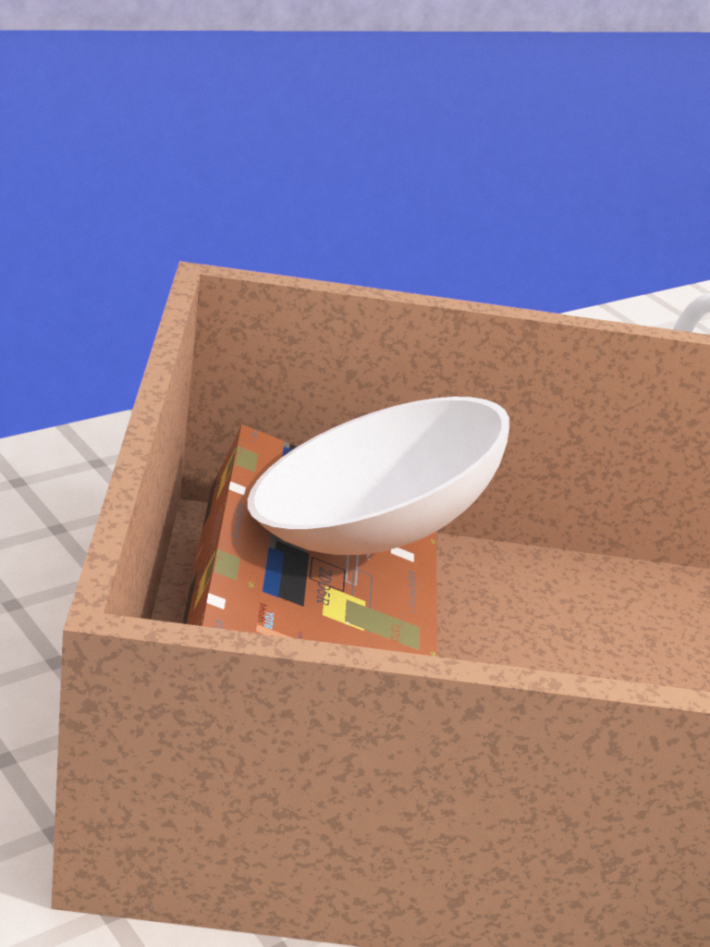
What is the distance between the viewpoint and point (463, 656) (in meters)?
0.664

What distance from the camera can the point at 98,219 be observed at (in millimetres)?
2782

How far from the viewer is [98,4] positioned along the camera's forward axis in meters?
3.633

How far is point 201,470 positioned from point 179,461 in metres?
0.026

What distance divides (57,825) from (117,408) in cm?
177.6

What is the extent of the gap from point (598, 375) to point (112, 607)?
0.284 metres

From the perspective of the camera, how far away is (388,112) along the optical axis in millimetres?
3458

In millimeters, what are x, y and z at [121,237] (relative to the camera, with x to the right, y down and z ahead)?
(-409, -414, 2734)

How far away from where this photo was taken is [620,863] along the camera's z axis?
1.652 feet

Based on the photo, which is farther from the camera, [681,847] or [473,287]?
[473,287]

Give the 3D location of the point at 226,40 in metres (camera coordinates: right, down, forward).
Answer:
(-0.308, -1.035, 3.731)

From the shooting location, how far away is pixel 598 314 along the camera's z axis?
97.3 cm

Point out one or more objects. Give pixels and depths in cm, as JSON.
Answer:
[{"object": "bowl", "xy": [383, 476], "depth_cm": 65.8}]

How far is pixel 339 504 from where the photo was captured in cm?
65.0

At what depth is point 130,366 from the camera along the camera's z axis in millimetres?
2356

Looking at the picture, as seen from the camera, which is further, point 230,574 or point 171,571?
point 171,571

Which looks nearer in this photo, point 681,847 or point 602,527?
point 681,847

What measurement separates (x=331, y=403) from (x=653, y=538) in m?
0.167
